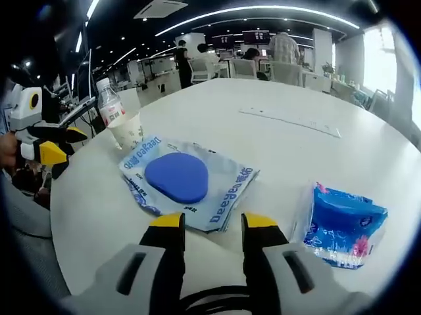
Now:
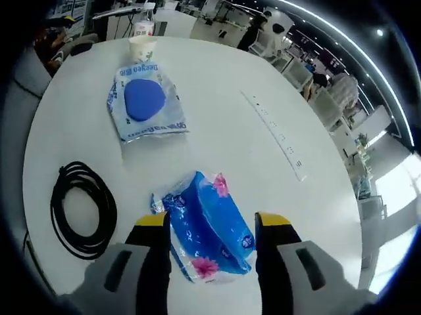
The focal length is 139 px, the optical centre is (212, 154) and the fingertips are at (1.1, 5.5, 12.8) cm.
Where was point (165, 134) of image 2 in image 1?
[247, 189]
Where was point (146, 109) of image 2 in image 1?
[195, 183]
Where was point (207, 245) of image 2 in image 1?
[347, 231]
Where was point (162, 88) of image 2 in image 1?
[185, 153]
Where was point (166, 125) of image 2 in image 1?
[234, 181]
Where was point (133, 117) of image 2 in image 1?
[189, 202]
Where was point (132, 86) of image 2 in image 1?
[153, 172]
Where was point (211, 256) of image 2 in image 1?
[357, 236]
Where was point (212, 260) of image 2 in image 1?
[361, 237]
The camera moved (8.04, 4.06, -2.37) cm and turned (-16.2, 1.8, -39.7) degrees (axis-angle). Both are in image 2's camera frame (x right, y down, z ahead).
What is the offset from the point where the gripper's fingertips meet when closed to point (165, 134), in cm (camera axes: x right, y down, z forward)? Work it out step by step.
Match in image 1: (247, 189)
Lens distortion: small
Without the rotation = (247, 189) rotated by (16.2, -1.8, 39.7) degrees = (225, 164)
Shift in x = 225 - 165 = 60 px
Pixels from centre = 225 - 212 = 13 px
Depth = (focal length * move right - pixels from centre * move ahead) / shift = (139 * 8.04 - 13 * (-2.37)) / 60 = (1117.56 - (-30.81)) / 60 = 1148.37 / 60 = 19.1 cm
Right of the camera: about -6.9 cm
Down from the camera: about -2.9 cm
From the fingertips = (right, down, depth) - fingertips = (-6.9, -2.9, 19.1) - (1.1, 5.5, 12.8) = (-8.0, -8.4, 6.3) cm
Between the fingers? no
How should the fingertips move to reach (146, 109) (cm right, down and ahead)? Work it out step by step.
Match in image 1: (195, 183)
Lens distortion: too large to triangulate
Depth: about 20.1 cm
Right of the camera: about -10.9 cm
Down from the camera: about -7.5 cm
From the fingertips = (right, down, depth) - fingertips = (-10.9, -7.5, 20.1) - (1.1, 5.5, 12.8) = (-12.0, -13.0, 7.3) cm
Between the fingers? no
